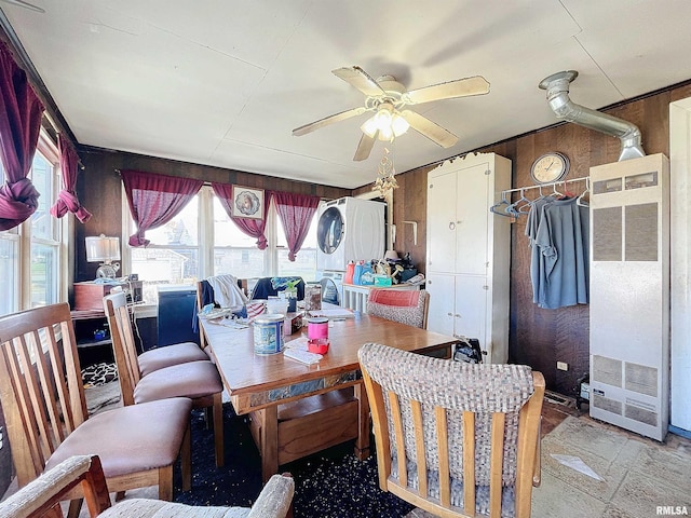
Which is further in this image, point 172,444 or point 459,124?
point 459,124

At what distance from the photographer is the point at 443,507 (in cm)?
88

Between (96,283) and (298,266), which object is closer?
(96,283)

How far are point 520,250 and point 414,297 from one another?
1.56m

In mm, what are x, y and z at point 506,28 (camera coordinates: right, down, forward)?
(867, -1238, 1561)

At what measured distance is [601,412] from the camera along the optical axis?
2160 millimetres

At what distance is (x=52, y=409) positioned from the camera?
119 centimetres

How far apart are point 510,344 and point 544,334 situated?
37 cm

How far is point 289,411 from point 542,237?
7.80 feet

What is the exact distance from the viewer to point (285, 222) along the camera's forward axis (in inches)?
180

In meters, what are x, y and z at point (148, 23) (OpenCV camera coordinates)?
(-1.04, -1.25, 1.54)

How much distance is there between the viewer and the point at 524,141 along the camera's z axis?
2.93m

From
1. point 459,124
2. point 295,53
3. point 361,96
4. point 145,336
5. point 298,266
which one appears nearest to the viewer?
point 295,53

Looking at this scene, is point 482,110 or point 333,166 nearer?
point 482,110

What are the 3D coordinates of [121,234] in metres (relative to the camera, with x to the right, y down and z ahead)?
(-2.72, -0.29, 3.53)

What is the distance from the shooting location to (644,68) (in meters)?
1.90

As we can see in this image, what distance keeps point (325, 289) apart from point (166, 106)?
8.28 ft

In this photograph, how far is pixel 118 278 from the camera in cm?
331

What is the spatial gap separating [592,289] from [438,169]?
6.21ft

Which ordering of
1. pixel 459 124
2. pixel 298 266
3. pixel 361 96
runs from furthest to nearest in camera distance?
pixel 298 266 → pixel 459 124 → pixel 361 96

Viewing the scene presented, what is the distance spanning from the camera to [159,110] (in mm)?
2484

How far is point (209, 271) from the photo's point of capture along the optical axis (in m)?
4.06

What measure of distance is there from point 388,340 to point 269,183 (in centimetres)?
357
